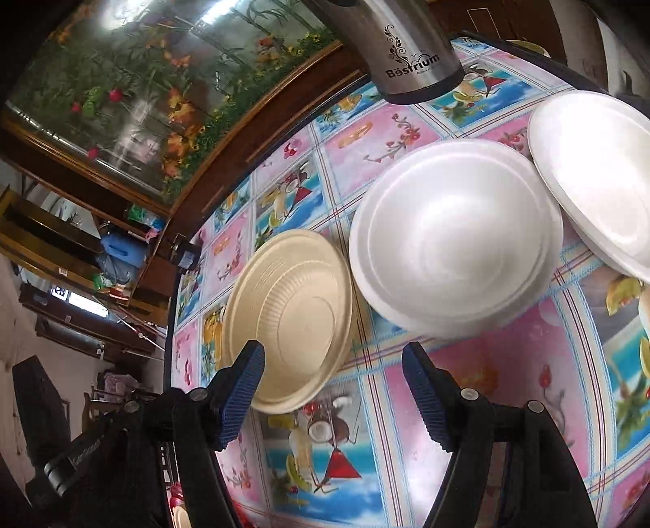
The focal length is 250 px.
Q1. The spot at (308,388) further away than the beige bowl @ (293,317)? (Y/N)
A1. N

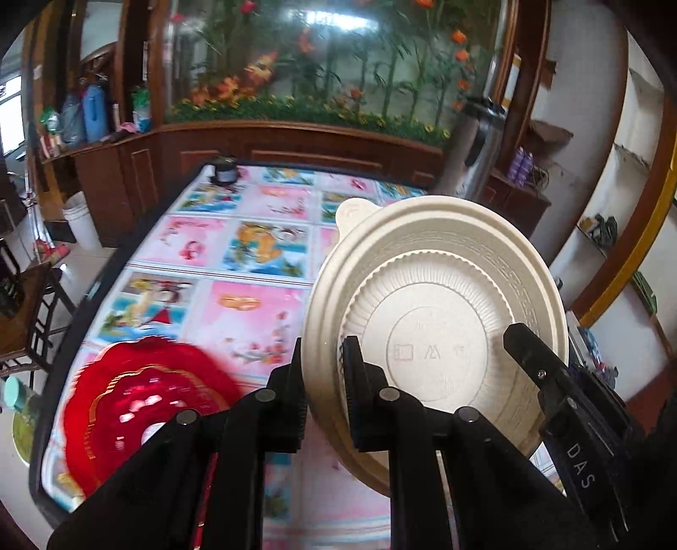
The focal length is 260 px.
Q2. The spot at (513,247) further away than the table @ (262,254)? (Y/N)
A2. N

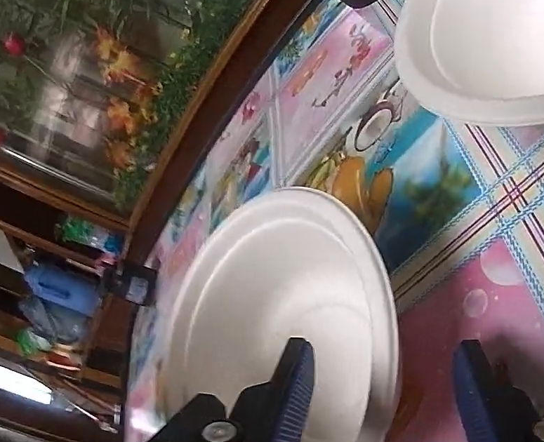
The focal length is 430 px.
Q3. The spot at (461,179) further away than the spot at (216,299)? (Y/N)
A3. N

